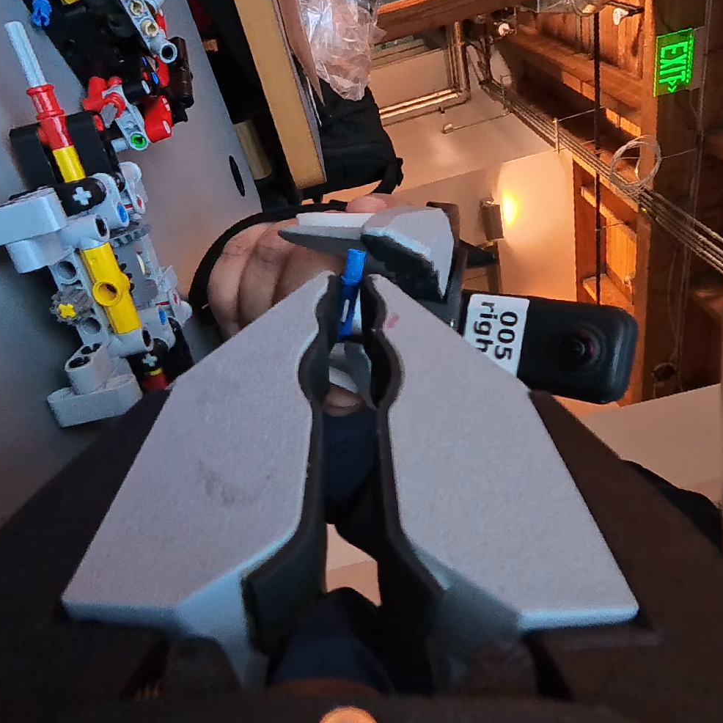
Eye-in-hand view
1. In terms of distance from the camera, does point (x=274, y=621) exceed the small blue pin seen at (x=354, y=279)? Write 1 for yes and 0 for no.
0
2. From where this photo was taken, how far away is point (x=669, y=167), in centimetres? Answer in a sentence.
From the viewpoint of this photo, point (x=669, y=167) is 425.0 centimetres away.
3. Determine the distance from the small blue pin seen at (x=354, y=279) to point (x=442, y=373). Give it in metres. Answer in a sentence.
Between the small blue pin seen at (x=354, y=279) and point (x=442, y=373), the distance is 0.044 metres.
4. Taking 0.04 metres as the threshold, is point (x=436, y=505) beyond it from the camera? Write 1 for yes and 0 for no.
1
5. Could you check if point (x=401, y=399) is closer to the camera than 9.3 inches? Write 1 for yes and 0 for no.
1
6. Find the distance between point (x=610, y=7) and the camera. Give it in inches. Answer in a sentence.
Point (x=610, y=7) has a depth from the camera of 189.7 inches.
